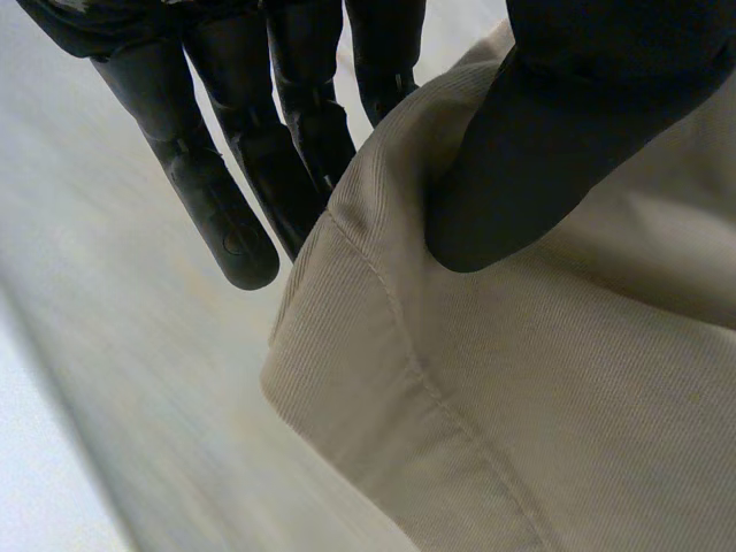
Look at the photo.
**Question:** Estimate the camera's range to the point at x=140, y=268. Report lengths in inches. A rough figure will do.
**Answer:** 24

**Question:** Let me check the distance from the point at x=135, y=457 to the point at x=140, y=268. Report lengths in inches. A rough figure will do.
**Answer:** 10

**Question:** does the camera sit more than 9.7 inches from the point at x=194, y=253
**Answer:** yes

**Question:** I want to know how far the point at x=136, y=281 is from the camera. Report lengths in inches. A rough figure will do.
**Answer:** 24

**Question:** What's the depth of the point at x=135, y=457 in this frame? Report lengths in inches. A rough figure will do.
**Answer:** 22

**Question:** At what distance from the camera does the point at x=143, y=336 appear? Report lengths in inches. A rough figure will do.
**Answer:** 23

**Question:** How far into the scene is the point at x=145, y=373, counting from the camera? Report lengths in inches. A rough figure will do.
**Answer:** 23

